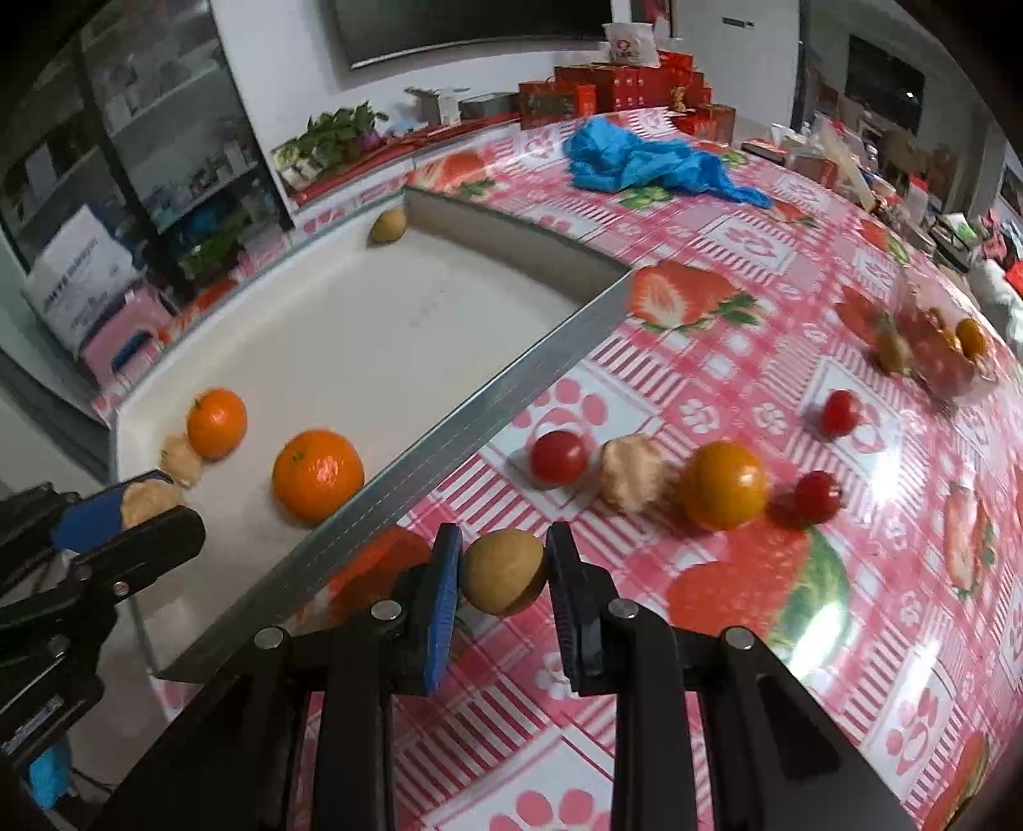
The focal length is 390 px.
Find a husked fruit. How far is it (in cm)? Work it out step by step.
Pixel: (633, 472)
Opposite edges: (624, 435), (640, 512)
Apparent size = √((640 - 624)² + (512 - 435)²) = 79 px
True size ≈ 2.9 cm
Distance from the camera = focal length · true size / apparent size = 390 · 2.9 / 79 = 14.3 cm
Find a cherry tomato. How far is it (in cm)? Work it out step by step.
Pixel: (558, 456)
Opposite edges: (529, 457), (587, 457)
Apparent size = 587 - 529 = 58 px
True size ≈ 2.2 cm
Distance from the camera = focal length · true size / apparent size = 390 · 2.2 / 58 = 14.8 cm
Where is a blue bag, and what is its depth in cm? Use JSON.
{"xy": [646, 160], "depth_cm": 28.0}
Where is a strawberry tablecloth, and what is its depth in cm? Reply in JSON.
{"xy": [729, 581], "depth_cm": 12.5}
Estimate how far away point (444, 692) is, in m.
0.118
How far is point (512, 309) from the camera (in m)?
0.211
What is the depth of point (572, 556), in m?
0.100
